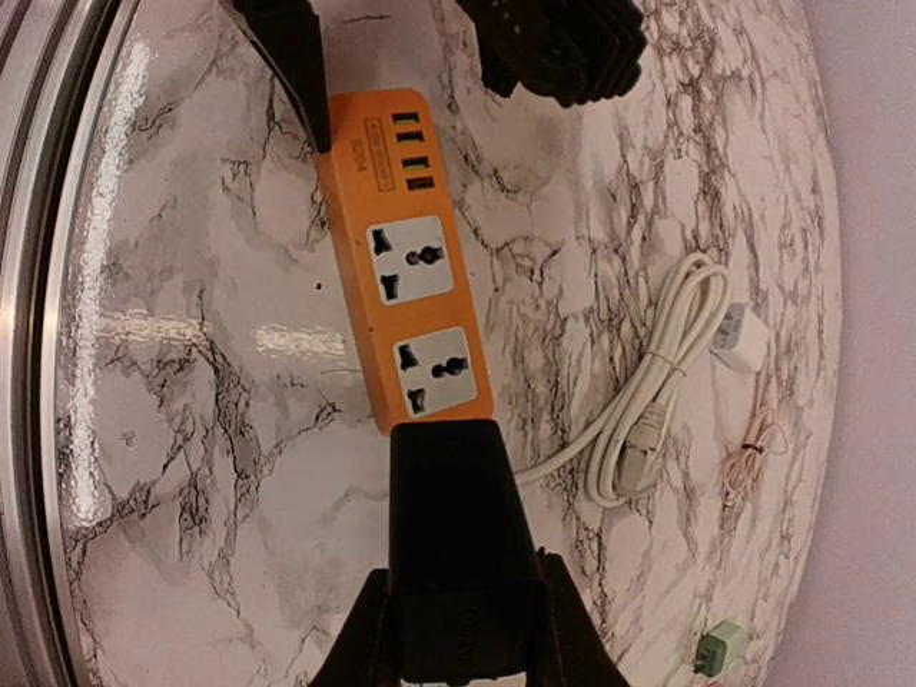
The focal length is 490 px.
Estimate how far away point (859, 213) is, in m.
0.451
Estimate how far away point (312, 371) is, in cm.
22.0
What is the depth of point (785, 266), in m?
0.394
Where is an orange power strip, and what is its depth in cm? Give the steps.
Location: (382, 171)
Endpoints: (341, 271), (460, 246)
Size in the image = sqrt((460 - 341)**2 + (271 - 246)**2) = 122 px
Real size ~ 5.3 cm
Distance from the camera = focal length * real size / size in the image = 490 * 5.3 / 122 = 21.3 cm
